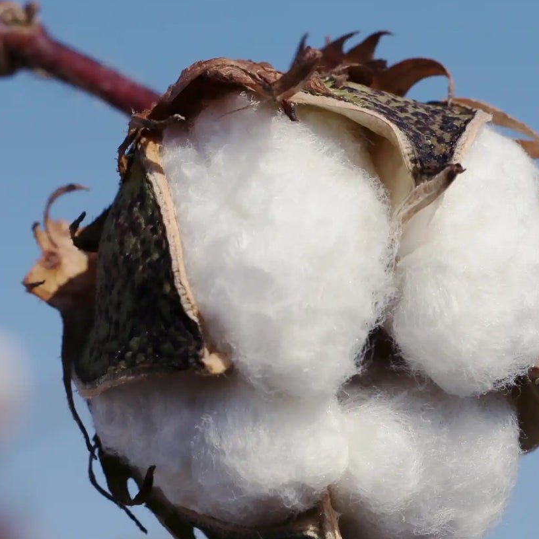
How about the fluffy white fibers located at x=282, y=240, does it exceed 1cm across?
yes
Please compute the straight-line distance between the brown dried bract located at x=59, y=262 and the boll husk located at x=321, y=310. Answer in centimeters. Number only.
4.3
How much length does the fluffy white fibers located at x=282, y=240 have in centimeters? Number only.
3.6
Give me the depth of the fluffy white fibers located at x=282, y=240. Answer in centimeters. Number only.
25.0
